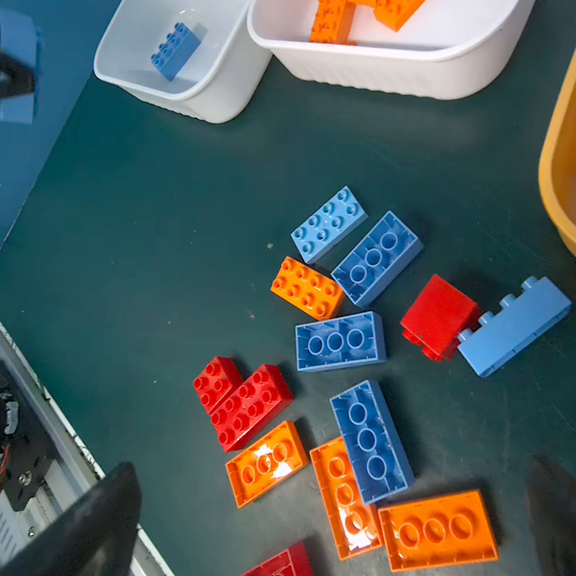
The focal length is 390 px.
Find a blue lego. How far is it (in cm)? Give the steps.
Pixel: (537, 309)
Endpoints: (468, 360), (557, 288)
Size in pixels = √((557 - 468)² + (360 - 288)²) = 114 px
Actual size ≈ 6.4 cm
Depth = focal length · actual size / size in pixels = 390 · 6.4 / 114 = 21.9 cm
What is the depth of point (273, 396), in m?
0.301
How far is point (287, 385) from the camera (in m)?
0.319
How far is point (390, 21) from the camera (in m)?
0.357
